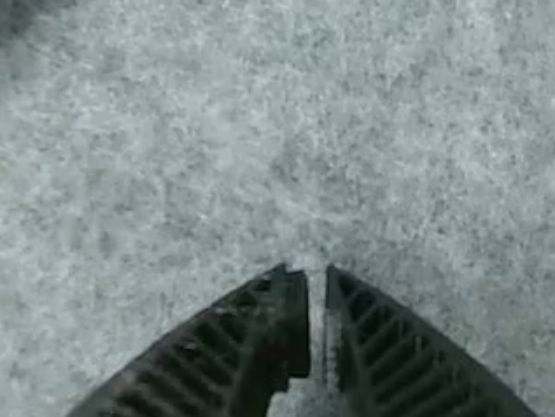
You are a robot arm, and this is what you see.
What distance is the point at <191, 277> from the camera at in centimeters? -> In this image, the depth of the point at <191, 277> is roughly 13.7 centimeters.
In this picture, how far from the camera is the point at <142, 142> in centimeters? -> From the viewpoint of this photo, the point at <142, 142> is 13.8 centimeters away.
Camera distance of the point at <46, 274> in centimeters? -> From the lens, the point at <46, 274> is about 13.7 centimeters away.
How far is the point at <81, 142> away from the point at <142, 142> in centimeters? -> The direct distance between the point at <81, 142> and the point at <142, 142> works out to 1.0 centimeters.
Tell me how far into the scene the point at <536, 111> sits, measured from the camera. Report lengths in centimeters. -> Relative to the camera, the point at <536, 111> sits at a depth of 13.7 centimeters.
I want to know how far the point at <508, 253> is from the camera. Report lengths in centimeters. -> Measured from the camera, the point at <508, 253> is 13.7 centimeters away.
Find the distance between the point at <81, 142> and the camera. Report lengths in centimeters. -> From where the picture was taken, the point at <81, 142> is about 13.8 centimeters away.
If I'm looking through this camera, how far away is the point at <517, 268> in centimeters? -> The point at <517, 268> sits 13.7 centimeters from the camera.
